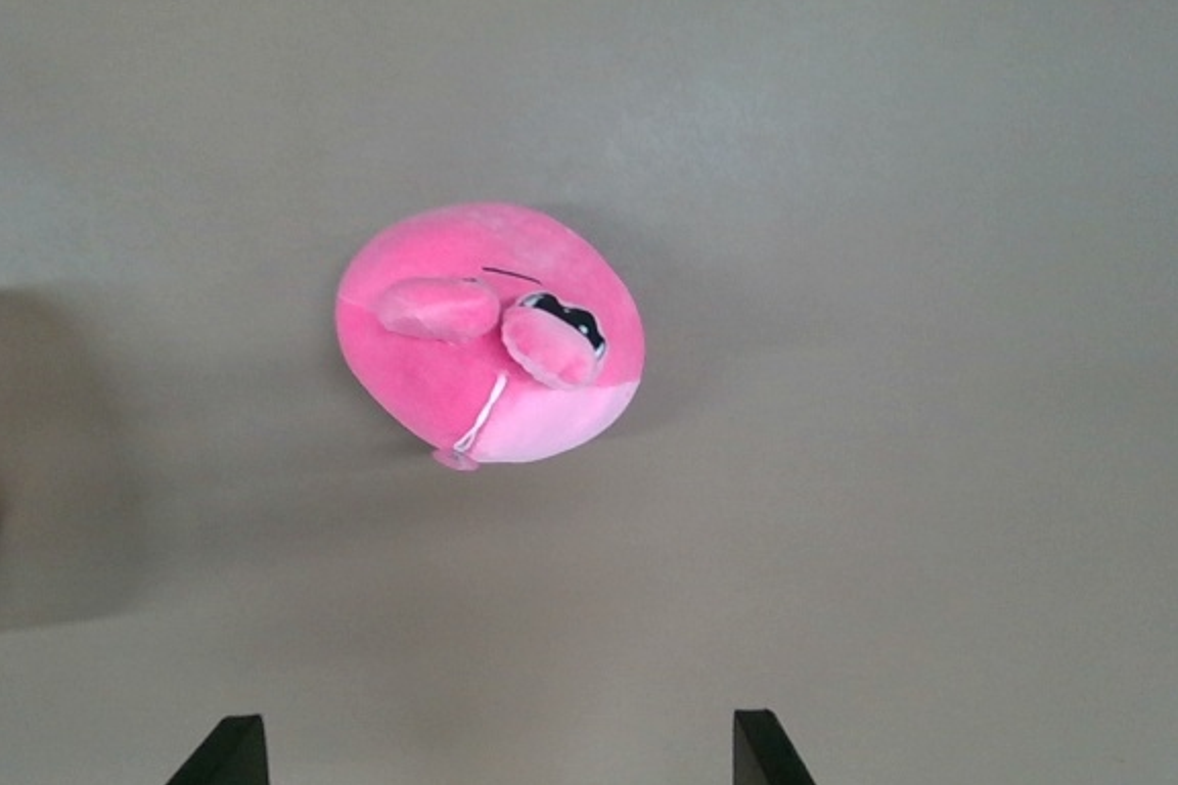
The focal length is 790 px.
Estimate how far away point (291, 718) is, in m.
0.64
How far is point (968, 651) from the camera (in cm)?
62.6
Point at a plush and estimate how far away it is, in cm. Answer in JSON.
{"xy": [491, 332], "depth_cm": 41.1}
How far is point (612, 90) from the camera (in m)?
0.52
